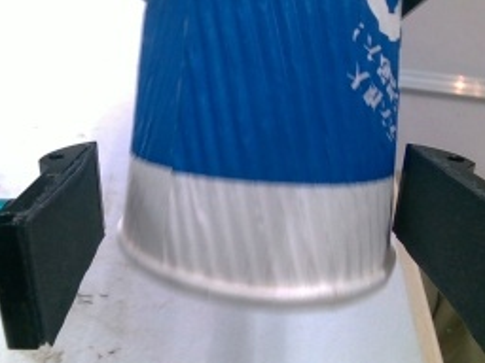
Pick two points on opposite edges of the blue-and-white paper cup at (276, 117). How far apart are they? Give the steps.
Physical span ~ 6.0 cm
Endpoints: (137, 113), (394, 122)
Apparent span = sqrt((394 - 137)**2 + (122 - 113)**2) = 257 px
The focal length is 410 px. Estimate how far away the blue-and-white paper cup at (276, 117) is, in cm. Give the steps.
Depth = focal length * physical span / apparent span = 410 * 6.0 / 257 = 9.6 cm
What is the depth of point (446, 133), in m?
1.12
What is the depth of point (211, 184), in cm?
8.8
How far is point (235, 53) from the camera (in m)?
0.09
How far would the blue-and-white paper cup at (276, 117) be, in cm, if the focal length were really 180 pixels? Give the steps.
Depth = focal length * physical span / apparent span = 180 * 6.0 / 257 = 4.2 cm
